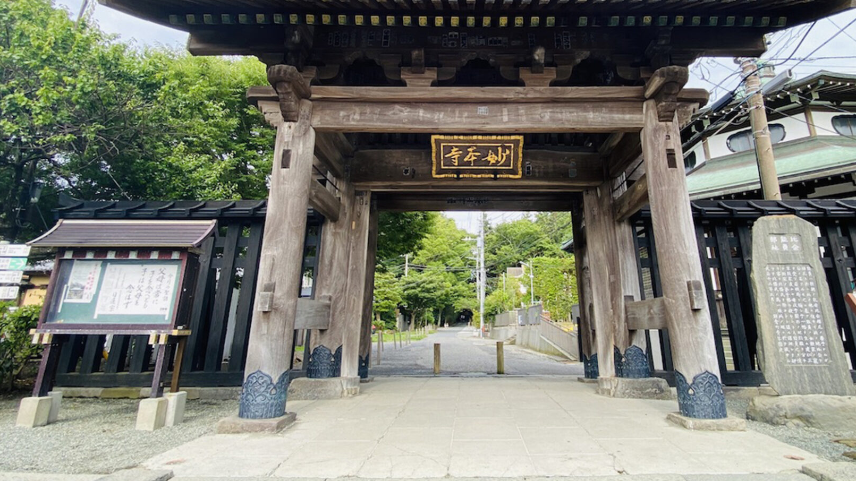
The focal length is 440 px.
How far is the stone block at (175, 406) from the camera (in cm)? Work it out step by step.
Edges: (176, 391), (175, 425)
Physical size: about 38.9 cm
Size in pixels = sqrt((176 - 175)^2 + (425 - 391)^2) = 34 px
Distance from the camera = focal length * physical size / size in pixels = 440 * 38.9 / 34 = 503.4 cm
